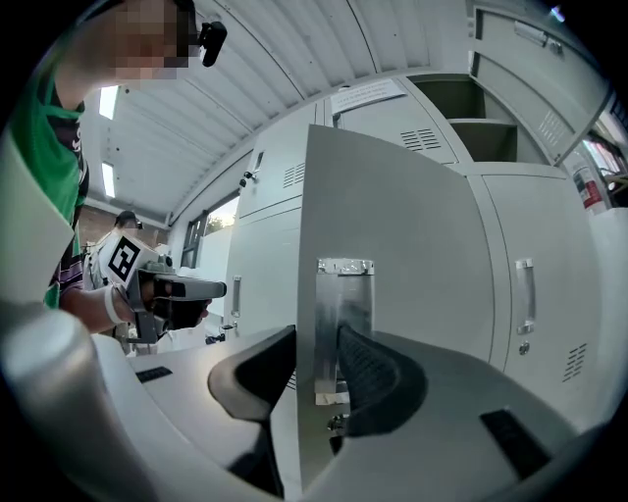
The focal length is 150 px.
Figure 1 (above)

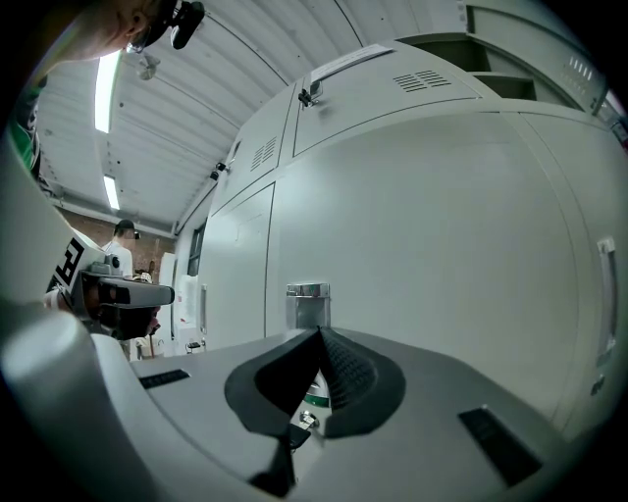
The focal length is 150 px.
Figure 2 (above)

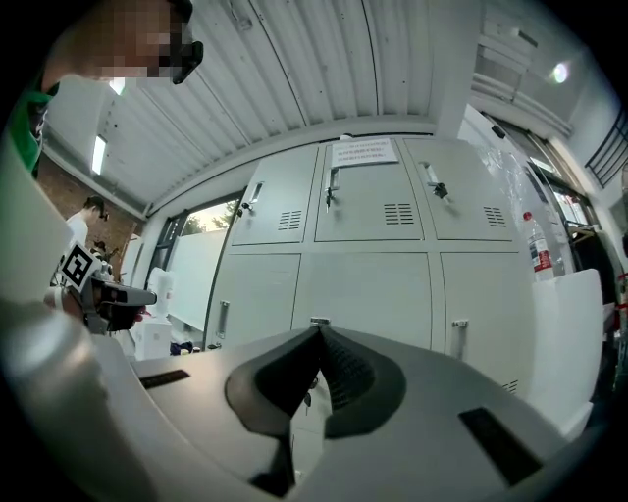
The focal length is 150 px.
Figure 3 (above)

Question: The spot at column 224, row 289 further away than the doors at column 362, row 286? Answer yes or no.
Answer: Yes.

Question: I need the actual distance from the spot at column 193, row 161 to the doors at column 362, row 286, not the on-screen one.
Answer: Around 279.8 cm.

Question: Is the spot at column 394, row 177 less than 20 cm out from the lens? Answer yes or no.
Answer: No.

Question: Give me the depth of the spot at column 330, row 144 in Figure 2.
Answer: 15.8 cm or so.

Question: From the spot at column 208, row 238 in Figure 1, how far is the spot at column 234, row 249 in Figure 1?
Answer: It comes to 257.4 cm.

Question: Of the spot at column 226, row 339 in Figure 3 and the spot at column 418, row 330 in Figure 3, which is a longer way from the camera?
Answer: The spot at column 226, row 339 in Figure 3, I'd say.

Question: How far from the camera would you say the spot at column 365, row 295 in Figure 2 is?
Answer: 10.6 cm.

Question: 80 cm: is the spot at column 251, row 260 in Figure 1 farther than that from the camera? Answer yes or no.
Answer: No.

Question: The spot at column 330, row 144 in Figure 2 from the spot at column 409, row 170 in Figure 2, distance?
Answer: I get 10.4 cm.

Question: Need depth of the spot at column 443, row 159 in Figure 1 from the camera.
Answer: Close to 19.0 cm.

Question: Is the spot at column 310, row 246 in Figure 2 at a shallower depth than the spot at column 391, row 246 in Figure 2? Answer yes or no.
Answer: No.

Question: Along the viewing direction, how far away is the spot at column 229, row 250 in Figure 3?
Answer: 45.5 cm from the camera.

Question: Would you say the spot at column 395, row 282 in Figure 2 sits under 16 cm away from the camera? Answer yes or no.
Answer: Yes.

